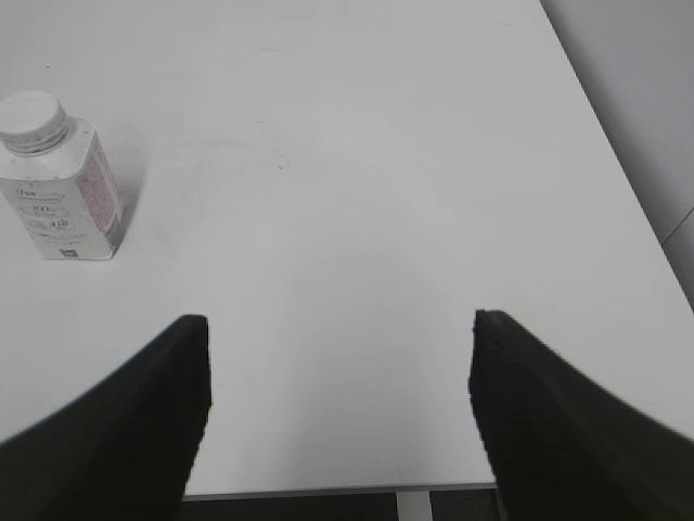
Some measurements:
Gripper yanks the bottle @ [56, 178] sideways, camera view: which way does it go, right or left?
right
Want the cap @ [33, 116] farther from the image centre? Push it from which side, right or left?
right
